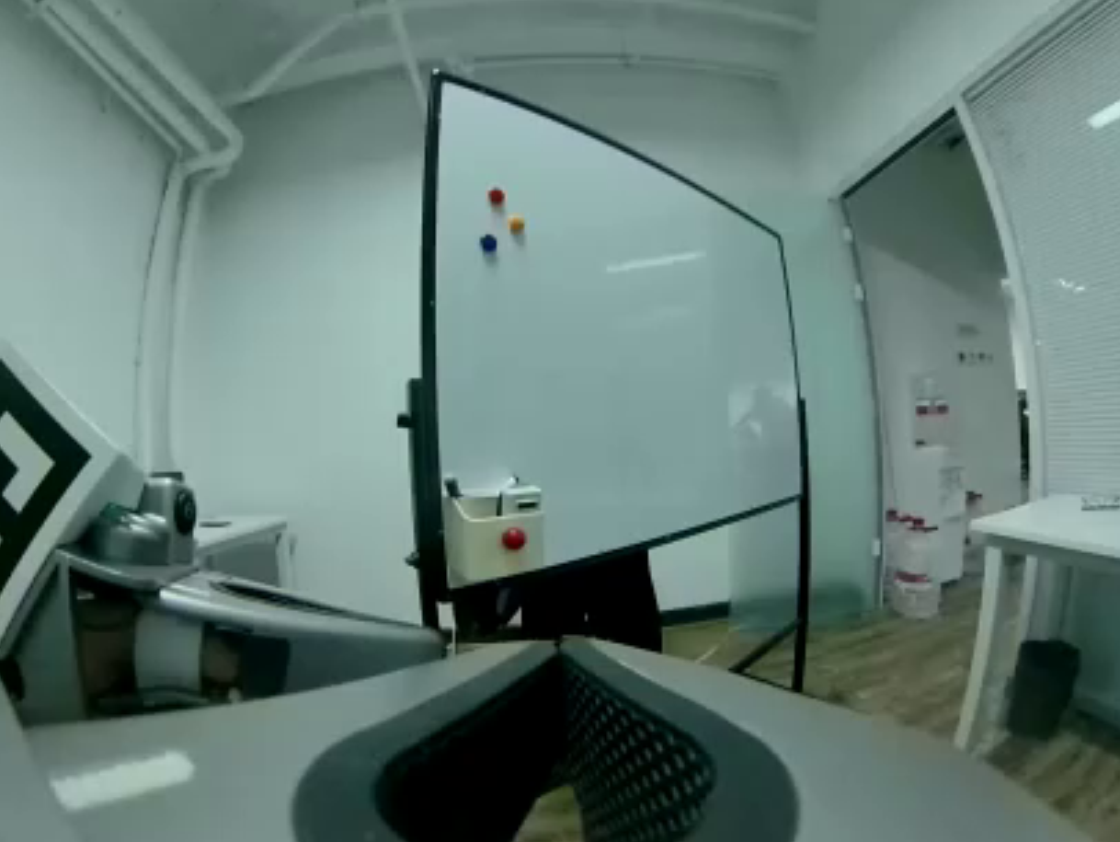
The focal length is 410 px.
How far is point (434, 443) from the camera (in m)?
0.581
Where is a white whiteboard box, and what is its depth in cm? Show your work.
Pixel: (481, 536)
Edges: (493, 495), (493, 581)
Span in the image = 581 - 495 = 86 px
Physical span ≈ 11.9 cm
Distance from the camera = focal length · physical span / span in the image = 410 · 11.9 / 86 = 56.7 cm
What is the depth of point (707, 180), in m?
2.144
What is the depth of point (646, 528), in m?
0.830
